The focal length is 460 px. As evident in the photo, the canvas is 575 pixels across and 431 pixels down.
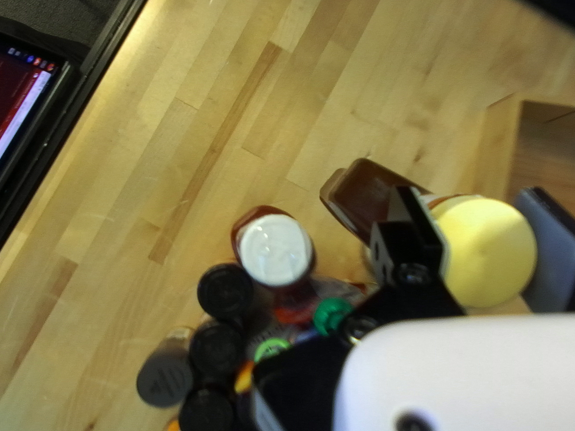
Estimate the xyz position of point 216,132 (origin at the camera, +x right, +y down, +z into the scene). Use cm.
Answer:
(-7.4, -8.6, 47.7)

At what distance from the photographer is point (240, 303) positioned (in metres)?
0.370

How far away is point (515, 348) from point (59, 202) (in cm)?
46.8

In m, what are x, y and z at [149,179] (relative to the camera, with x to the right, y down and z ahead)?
(-0.140, -0.036, 0.469)

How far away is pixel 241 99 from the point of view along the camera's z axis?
0.480 m

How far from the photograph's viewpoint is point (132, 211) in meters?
0.467

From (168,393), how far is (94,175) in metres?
0.230

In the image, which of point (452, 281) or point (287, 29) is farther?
point (287, 29)

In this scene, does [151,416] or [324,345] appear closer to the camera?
[324,345]

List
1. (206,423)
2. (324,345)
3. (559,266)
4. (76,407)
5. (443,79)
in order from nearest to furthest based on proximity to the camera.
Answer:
(324,345) → (559,266) → (206,423) → (76,407) → (443,79)

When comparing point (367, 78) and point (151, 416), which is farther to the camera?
point (367, 78)

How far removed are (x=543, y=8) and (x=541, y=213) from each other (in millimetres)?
491

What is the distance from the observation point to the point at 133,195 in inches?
18.39

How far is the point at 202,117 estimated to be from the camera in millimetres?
476

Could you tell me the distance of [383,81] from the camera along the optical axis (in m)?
0.496

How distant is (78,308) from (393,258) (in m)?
0.416

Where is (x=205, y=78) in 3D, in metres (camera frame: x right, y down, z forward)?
(-0.085, -0.142, 0.477)

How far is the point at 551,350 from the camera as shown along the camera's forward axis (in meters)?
0.074

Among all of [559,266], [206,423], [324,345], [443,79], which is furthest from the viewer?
[443,79]

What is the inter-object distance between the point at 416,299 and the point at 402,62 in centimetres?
44.4

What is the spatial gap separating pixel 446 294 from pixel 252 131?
0.395m

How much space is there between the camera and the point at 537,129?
50.4cm

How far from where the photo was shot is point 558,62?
1.697 ft
